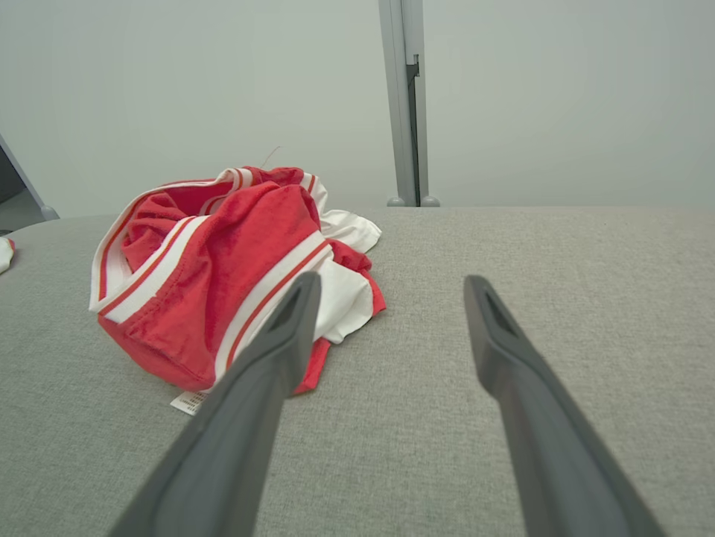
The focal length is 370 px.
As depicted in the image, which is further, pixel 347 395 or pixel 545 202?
pixel 545 202

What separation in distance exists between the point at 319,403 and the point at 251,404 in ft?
0.556

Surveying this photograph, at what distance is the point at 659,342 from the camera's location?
22.4 cm

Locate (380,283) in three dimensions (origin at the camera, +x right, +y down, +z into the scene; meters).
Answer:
(0.020, 0.012, 0.316)

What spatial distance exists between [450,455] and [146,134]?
0.899 meters

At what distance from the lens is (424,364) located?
9.38 inches

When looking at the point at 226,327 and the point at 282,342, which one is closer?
the point at 282,342

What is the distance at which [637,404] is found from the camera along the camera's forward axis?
0.634ft

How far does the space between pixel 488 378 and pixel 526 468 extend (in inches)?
0.92

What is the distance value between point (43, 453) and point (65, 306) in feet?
0.553

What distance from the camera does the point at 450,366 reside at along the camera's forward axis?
0.765 ft

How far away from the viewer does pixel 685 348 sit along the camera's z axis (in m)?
0.217

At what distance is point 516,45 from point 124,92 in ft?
2.510

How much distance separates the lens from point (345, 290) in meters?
0.253

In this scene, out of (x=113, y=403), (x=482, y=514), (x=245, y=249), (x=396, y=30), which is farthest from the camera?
(x=396, y=30)

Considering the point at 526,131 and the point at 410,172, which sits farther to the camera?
the point at 410,172

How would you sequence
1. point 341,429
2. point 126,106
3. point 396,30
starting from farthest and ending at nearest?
1. point 126,106
2. point 396,30
3. point 341,429

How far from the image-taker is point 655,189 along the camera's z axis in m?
0.594

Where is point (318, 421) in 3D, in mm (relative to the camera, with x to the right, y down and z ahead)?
(-23, 90, 219)

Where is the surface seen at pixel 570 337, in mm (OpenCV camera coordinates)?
(148, 48, 238)

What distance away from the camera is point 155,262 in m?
0.224

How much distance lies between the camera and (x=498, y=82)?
0.582m

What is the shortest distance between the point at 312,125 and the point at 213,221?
0.540m
